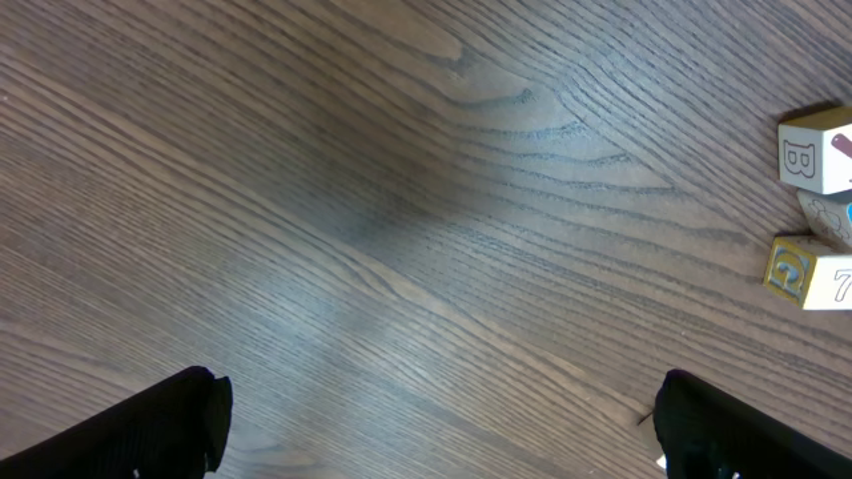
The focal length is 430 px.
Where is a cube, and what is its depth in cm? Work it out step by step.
Location: (815, 137)
Endpoints: (815, 115), (815, 190)
Span in pixels = 190 - 115 = 75 px
Actual span ≈ 3.6 cm
Distance from the camera = focal length * actual span / span in pixels = 430 * 3.6 / 75 = 20.6 cm
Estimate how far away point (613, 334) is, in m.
0.263
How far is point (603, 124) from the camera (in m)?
0.219
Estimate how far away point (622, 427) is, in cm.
28.8
